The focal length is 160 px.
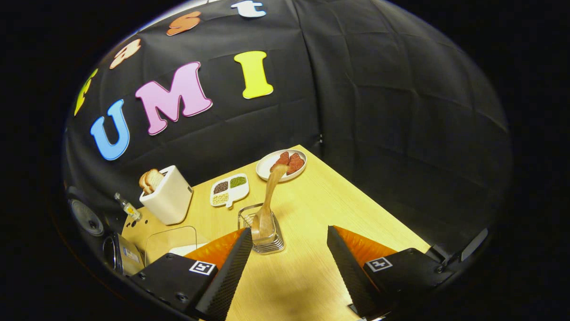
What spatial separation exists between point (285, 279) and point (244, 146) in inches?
27.17

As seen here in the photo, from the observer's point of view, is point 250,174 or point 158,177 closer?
point 158,177

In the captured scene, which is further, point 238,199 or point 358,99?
point 358,99

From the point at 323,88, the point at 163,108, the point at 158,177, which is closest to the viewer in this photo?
the point at 158,177

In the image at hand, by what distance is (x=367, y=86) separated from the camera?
1.879 feet

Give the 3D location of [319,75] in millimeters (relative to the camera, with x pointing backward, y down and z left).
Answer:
(-734, -559, -197)

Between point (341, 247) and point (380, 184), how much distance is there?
812mm

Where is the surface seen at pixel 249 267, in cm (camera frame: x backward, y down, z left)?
(-25.2, 27.0, 8.0)

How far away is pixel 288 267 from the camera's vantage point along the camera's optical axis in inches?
9.48

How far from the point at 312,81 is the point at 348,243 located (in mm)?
946

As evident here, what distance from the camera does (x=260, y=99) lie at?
2.342 ft

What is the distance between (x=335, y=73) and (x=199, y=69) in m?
0.70

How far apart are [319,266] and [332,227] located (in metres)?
0.19

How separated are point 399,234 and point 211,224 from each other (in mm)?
519

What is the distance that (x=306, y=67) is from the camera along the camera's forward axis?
74.5 centimetres

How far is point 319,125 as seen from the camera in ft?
3.09

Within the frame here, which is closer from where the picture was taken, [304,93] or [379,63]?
[379,63]

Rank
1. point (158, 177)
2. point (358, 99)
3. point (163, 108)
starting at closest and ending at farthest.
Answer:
point (158, 177), point (163, 108), point (358, 99)

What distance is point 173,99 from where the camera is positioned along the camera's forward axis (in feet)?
1.67

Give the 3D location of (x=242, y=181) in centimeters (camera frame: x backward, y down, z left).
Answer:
(-56.1, 9.2, 16.1)

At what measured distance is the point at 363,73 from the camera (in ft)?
1.82

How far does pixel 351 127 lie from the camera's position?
75.9 centimetres

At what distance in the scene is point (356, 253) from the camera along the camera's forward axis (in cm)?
8.1
